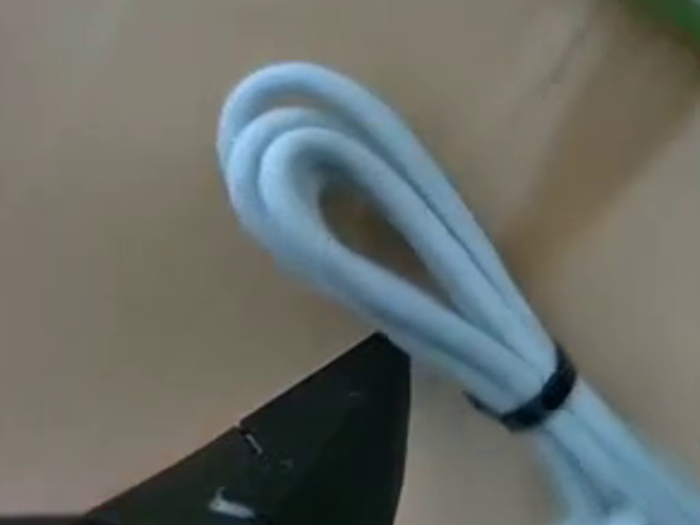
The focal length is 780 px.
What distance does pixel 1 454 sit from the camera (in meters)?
0.12

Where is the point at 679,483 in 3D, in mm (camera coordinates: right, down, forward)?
(54, 37, 121)

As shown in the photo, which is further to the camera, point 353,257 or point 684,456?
point 684,456

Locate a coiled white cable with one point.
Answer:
(420, 286)

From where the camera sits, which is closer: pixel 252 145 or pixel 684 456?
pixel 252 145

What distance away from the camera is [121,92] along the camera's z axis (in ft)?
0.34

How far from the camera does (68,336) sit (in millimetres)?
113

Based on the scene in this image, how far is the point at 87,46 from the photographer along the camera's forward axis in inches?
4.06

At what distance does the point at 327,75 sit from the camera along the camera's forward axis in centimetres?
10.1

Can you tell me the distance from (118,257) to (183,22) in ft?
0.10

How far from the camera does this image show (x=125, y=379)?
0.12m

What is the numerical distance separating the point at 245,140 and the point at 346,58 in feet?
0.06

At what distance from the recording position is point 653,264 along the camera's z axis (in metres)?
0.12

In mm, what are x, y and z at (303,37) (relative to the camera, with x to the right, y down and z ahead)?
(-6, -30, 104)

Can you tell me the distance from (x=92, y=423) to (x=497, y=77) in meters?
0.07

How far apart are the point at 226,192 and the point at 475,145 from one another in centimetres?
3.4

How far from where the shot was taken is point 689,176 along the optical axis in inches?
4.38
